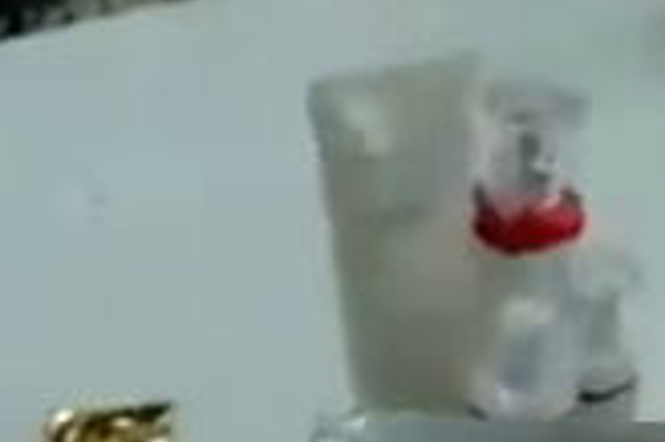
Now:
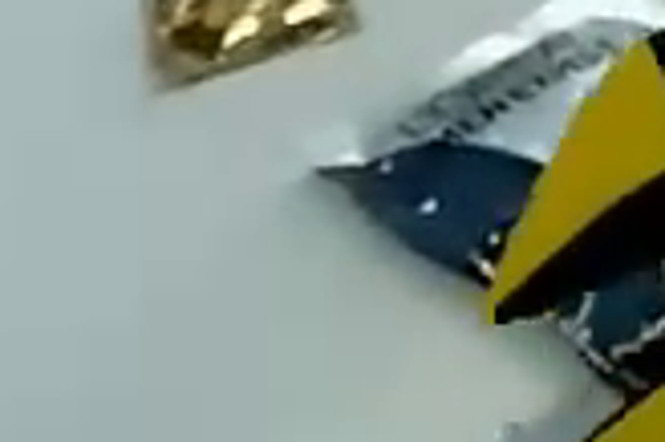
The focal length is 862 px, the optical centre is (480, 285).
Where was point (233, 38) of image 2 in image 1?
out of view
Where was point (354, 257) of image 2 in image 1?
out of view
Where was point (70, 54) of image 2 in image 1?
out of view
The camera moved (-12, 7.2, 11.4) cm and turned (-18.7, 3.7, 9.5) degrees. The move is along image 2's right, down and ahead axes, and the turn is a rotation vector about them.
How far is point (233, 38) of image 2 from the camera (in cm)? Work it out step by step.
Same point in image 1: out of view, so can't triangulate
Depth ~ 23.5 cm
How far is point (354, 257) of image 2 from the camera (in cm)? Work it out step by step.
Same point in image 1: out of view, so can't triangulate
Depth ~ 18.0 cm
